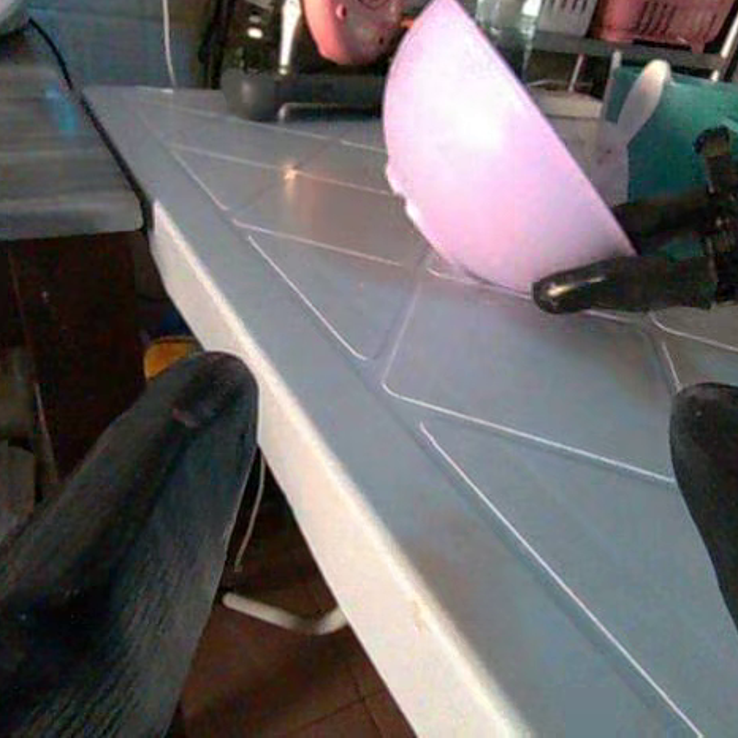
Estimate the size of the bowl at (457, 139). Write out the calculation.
Real size: about 10.9 cm
Edge pixels: (396, 53), (551, 272)
Size in pixels = sqrt((551 - 396)^2 + (272 - 53)^2) = 268 px
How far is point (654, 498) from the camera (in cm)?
18.2
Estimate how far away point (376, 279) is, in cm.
29.1
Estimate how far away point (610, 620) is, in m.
0.14
